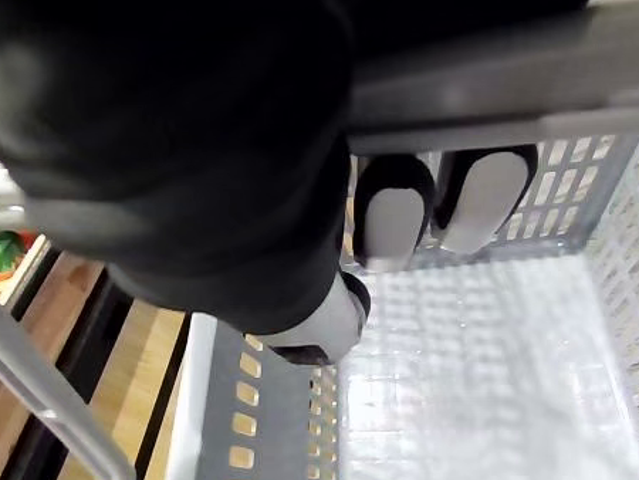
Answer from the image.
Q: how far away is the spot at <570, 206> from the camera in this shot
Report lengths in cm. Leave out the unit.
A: 32.7
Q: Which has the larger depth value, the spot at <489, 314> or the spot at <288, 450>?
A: spot at <489, 314>
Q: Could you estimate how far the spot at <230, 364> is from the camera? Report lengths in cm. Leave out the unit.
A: 20.2
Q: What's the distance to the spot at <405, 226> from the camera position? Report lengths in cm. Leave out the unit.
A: 9.6
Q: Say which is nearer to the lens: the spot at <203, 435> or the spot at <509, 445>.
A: spot at <203, 435>
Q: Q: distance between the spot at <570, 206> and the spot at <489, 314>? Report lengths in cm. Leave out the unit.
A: 9.9
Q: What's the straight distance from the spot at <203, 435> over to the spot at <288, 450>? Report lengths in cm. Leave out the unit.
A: 7.7
